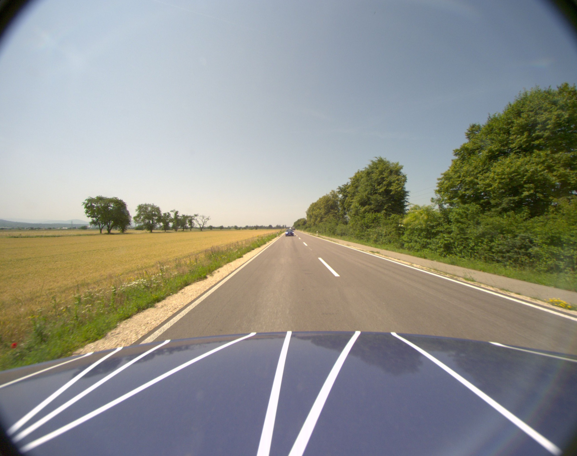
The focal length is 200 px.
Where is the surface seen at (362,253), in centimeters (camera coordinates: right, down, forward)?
(480, 155, 1324)

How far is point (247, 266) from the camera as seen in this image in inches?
367

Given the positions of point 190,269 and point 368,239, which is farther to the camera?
point 368,239

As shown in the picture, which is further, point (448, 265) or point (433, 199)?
point (433, 199)

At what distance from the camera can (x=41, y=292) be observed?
7752mm

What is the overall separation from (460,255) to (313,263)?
868 cm

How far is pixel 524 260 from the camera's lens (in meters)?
8.09

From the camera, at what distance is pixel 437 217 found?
13.4 meters

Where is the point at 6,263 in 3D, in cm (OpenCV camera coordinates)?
(-1973, 233, 1413)

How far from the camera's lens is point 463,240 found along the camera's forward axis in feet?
35.8

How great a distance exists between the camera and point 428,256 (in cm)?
1247

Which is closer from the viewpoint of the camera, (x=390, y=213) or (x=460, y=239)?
(x=460, y=239)

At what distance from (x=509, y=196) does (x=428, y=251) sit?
5508mm

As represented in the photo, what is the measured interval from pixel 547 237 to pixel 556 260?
83 cm

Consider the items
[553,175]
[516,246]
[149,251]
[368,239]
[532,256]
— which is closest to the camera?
[532,256]

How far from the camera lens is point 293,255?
1229cm

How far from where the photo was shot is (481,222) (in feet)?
36.6

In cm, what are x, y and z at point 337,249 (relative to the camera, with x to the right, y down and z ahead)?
(368, 151, 1555)

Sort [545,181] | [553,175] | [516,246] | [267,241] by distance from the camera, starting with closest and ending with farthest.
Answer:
[516,246] < [545,181] < [553,175] < [267,241]

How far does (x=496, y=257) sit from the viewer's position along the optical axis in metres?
9.36

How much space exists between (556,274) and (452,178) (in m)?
8.08

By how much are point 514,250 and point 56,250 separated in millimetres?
37772

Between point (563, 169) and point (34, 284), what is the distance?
26.4m
